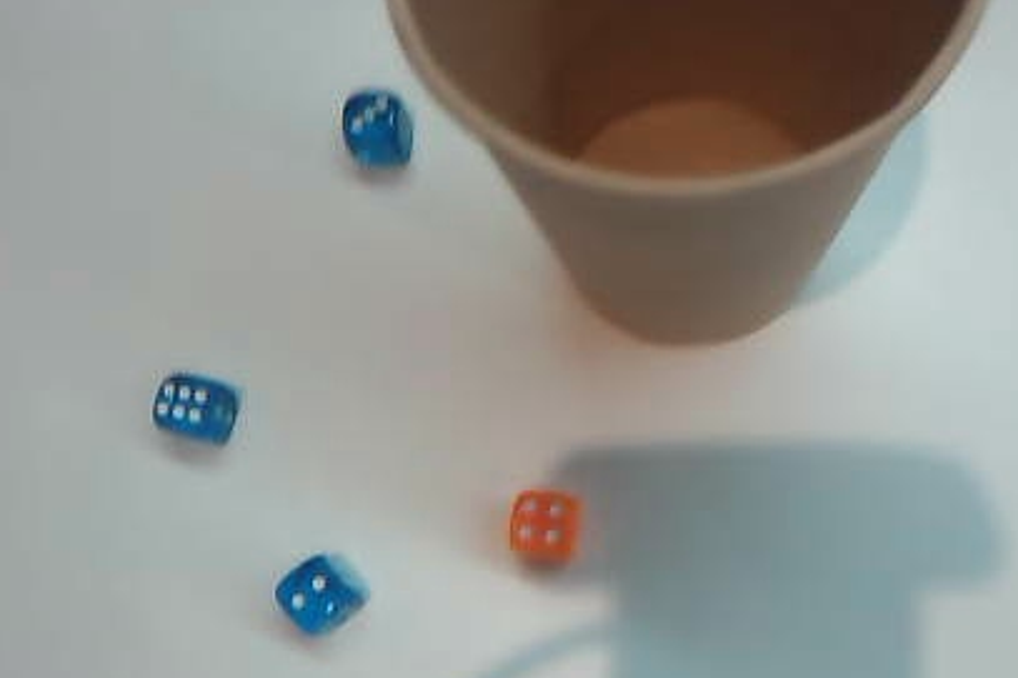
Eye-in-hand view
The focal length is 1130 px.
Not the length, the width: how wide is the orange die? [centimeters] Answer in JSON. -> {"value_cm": 1.2}
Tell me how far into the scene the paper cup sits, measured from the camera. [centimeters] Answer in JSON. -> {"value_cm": 20.9}
